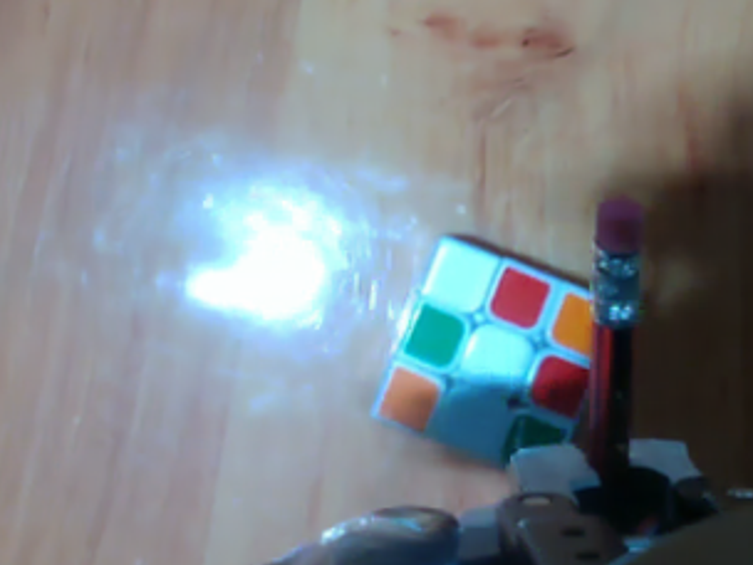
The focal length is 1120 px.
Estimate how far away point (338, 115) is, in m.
0.370
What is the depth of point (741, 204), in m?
0.369
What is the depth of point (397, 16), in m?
0.370
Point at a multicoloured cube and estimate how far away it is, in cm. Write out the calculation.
Pixel: (486, 380)
Opposite edges: (460, 450), (532, 268)
Span in the image = √((532 - 460)² + (450 - 268)²) = 196 px
Real span ≈ 5.5 cm
Depth = focal length · real span / span in the image = 1120 · 5.5 / 196 = 31.4 cm
